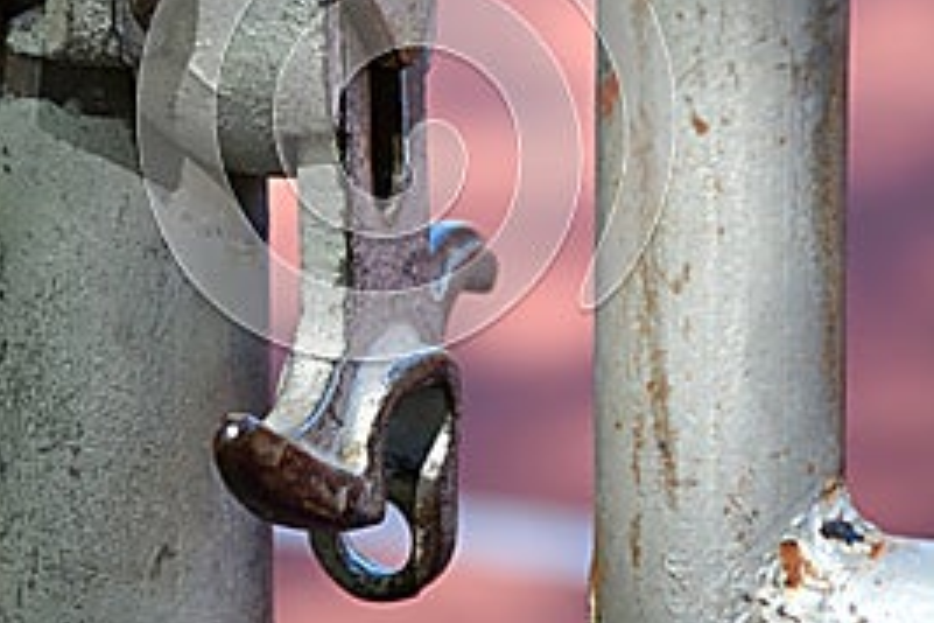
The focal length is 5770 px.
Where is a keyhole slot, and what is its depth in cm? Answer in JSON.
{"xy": [390, 124], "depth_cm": 98.9}
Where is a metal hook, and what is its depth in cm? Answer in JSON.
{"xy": [369, 439], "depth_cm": 96.4}
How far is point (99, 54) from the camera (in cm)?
97.5
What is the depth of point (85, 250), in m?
1.011
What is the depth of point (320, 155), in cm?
97.5
